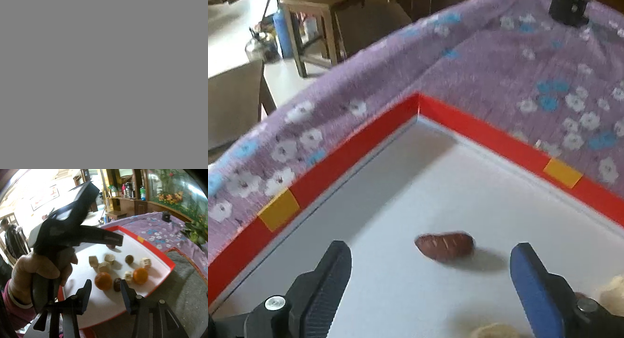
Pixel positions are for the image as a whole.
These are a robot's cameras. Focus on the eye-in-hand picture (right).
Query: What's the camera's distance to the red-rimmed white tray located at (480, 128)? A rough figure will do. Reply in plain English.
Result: The photo places the red-rimmed white tray located at (480, 128) at a depth of 20 cm.
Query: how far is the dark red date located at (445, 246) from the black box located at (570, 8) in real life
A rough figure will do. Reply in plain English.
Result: The distance separating the black box located at (570, 8) and the dark red date located at (445, 246) is roughly 44 cm.
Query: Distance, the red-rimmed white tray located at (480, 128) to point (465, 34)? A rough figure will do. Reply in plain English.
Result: distance from the red-rimmed white tray located at (480, 128) to point (465, 34) is roughly 19 cm
